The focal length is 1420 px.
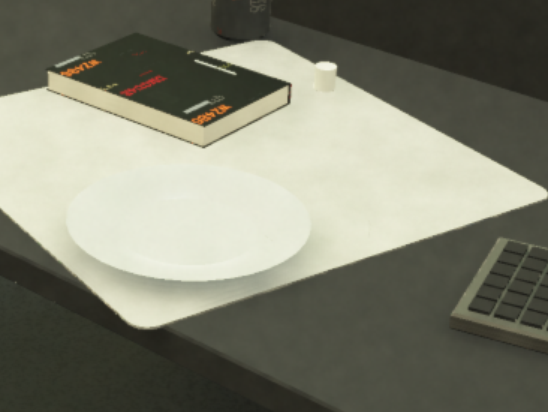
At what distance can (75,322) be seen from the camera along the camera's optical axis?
2135 mm

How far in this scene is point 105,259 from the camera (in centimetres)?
105.3

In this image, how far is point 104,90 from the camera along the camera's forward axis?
4.319 ft

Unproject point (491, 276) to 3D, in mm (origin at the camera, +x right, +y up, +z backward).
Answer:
(162, -52, -1064)

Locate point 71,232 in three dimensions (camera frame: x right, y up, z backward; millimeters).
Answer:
(-156, -21, -1086)

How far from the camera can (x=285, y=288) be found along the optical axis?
1064 millimetres

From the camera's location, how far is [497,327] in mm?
1010

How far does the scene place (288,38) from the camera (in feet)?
4.997

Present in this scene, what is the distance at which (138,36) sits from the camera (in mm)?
1440

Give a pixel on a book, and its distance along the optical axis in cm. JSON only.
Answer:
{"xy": [169, 89], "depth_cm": 132.6}

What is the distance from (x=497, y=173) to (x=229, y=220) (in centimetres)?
26.0

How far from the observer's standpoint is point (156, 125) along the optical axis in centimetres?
129.4

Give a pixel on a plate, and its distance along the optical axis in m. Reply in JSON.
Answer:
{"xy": [187, 222], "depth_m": 1.135}
